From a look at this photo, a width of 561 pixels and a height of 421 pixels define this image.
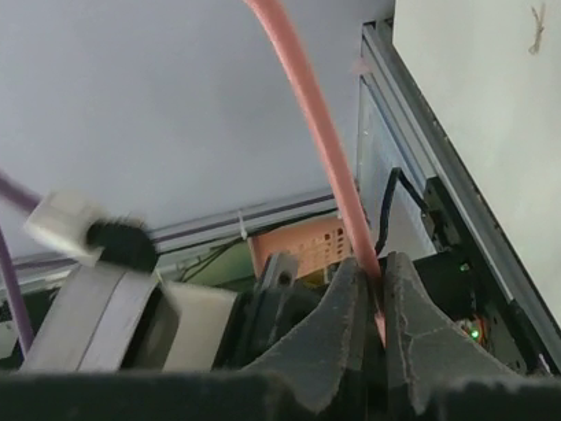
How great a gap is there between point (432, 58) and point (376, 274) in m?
0.406

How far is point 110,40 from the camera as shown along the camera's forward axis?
0.614m

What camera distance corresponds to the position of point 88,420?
3.5 centimetres

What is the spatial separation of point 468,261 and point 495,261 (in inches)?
1.46

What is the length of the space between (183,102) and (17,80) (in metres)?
0.162

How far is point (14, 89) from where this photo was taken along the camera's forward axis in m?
0.634

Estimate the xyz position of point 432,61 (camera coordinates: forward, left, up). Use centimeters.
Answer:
(49.0, -13.0, 12.8)

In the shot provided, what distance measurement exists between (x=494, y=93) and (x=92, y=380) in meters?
0.402

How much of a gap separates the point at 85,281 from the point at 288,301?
0.062 metres

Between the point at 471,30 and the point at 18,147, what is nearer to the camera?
the point at 471,30

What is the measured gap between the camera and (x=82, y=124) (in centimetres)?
68.8

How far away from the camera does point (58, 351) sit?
165 millimetres

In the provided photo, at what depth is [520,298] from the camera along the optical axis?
43.6 centimetres

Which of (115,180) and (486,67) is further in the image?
(115,180)

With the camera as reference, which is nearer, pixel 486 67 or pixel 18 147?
pixel 486 67

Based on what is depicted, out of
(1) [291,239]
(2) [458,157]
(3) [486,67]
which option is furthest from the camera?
(1) [291,239]

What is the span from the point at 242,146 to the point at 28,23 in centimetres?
27.7

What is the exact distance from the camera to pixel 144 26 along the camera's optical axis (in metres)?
0.609

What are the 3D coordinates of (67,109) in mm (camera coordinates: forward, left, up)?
(667, 219, 107)

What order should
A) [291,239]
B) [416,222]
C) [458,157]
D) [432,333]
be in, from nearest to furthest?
[432,333] < [458,157] < [416,222] < [291,239]

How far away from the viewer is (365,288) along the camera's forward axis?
116mm

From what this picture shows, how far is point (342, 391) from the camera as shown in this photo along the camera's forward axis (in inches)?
2.61

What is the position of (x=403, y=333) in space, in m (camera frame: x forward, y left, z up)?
(0.090, -0.019, -0.019)
